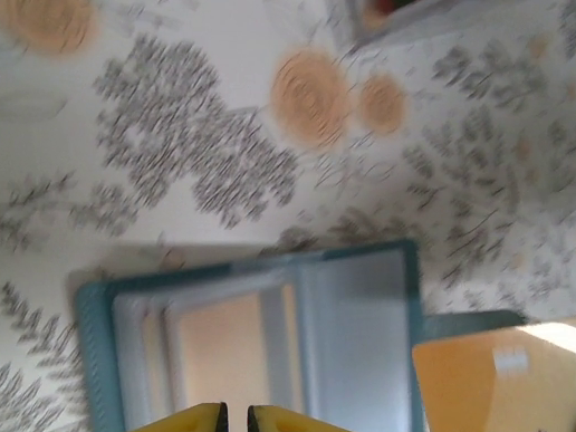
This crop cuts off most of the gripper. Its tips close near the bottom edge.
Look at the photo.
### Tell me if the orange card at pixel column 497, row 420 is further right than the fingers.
Yep.

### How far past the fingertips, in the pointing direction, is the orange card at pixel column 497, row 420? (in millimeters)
29

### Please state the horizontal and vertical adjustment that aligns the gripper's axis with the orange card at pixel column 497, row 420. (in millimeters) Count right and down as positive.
80, 29

